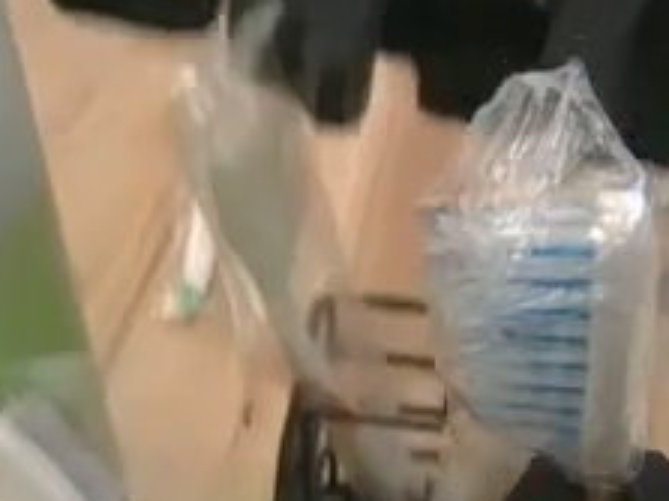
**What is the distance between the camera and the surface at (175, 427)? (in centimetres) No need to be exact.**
36cm

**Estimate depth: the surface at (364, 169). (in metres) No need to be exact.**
0.46m

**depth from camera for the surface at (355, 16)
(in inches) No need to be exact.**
6in

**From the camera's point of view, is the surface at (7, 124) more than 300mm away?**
no

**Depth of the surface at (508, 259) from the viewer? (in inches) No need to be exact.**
4in

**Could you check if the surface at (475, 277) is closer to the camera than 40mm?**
no

